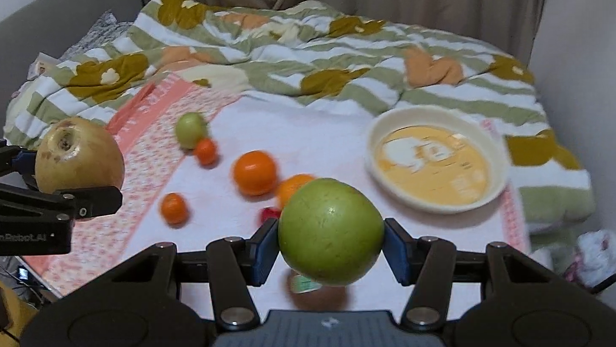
1. Left or right: which way does the bowl at (500, 160) travel to reach the green apple in this shot?
a. right b. left
b
2. can you tell me if the green apple is down or up from the bowl at (500, 160) in the picture?
a. up b. down
b
3. For grasp planning: is the width of the green apple more than 20 mm?
a. Yes b. No
a
4. Judging by depth from the camera, is the green apple closer or farther than the bowl at (500, 160)?
a. closer b. farther
a
